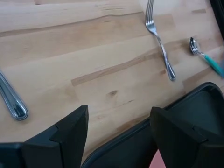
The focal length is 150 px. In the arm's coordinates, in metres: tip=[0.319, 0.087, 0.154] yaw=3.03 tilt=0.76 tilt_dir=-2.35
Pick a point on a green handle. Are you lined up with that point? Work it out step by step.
Green handle: at (207, 57)
Spot straight below the gripper: (63, 115)
Offset right in the picture ≈ 0.388 m
Offset up in the picture ≈ 0.167 m
Picture right, in the arm's axes = (cos(yaw), sin(yaw)) = (cos(3.03), sin(3.03)) = (-0.994, 0.111)
Picture up, in the arm's axes = (-sin(yaw), cos(yaw)) = (-0.111, -0.994)
Move = offset right · picture right + offset up · picture up = 0.388 · (-0.994, 0.111) + 0.167 · (-0.111, -0.994) = (-0.404, -0.123) m
New position = tip + move = (0.319, 0.087) + (-0.404, -0.123) = (-0.085, -0.036) m
Length of the move = √((-0.404)² + (-0.123)²) = 0.422 m
Lined up (within 0.02 m)? 0.422 ≥ 0.02, so no
